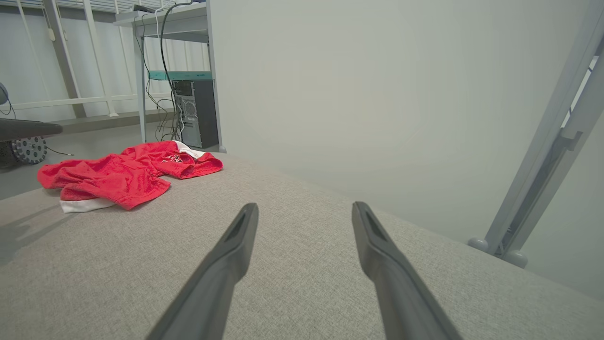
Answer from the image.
I need the actual distance from point x=458, y=99 to the garment at x=118, y=177, not the on-screen one.
A: 62.6cm
B: 32.5cm
Answer:
A: 62.6cm
For this photo, is the garment at x=118, y=177 or point x=342, y=63 closer to the camera?
A: the garment at x=118, y=177
B: point x=342, y=63
Answer:
A: the garment at x=118, y=177
From the camera's point of view, which is nearer: point x=458, y=99 or point x=267, y=262?
A: point x=267, y=262
B: point x=458, y=99
Answer:
A: point x=267, y=262
